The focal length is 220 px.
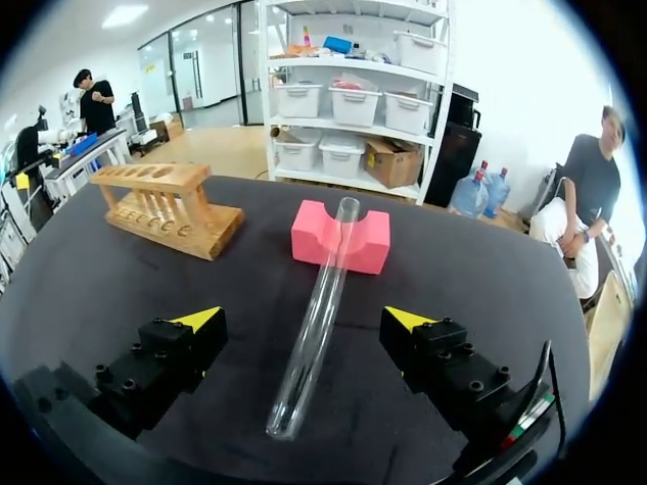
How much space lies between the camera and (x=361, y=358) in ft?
0.445

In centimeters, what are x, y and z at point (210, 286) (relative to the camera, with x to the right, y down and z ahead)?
(-9.8, 3.9, 16.8)

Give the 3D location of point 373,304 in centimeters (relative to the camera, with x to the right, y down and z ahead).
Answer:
(4.1, 5.1, 16.8)

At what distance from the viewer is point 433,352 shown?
2.41 inches

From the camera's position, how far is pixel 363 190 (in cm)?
161.9

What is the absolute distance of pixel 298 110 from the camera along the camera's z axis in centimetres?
118.1

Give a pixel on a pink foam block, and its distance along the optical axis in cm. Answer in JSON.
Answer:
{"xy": [314, 239], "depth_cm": 17.5}

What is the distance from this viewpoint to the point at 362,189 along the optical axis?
1.609 metres

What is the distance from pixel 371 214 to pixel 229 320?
147mm

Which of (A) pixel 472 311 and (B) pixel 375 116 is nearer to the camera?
(A) pixel 472 311

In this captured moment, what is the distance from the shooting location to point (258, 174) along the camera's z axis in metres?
1.872

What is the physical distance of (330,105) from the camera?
1.299 m

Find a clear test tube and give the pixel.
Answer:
(321, 304)

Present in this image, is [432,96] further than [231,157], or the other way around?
[231,157]

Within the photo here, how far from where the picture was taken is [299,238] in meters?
0.178

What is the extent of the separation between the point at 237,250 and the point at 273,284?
0.178 ft

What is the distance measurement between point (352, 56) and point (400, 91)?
0.552m

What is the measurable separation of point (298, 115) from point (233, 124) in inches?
105.81

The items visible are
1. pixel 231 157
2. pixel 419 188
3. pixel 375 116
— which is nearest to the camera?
pixel 375 116
